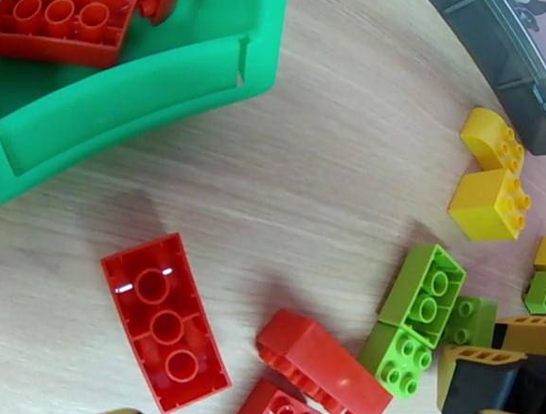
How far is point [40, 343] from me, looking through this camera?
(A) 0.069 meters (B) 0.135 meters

(B) 0.135 meters

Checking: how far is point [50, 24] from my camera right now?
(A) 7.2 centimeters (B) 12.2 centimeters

(B) 12.2 centimeters

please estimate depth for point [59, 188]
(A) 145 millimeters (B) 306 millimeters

(A) 145 millimeters

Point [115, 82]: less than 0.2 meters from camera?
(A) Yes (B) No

(A) Yes

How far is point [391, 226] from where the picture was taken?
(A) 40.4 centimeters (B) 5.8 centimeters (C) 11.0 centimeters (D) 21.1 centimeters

(D) 21.1 centimeters

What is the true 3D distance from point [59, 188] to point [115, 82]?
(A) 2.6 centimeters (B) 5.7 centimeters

(B) 5.7 centimeters

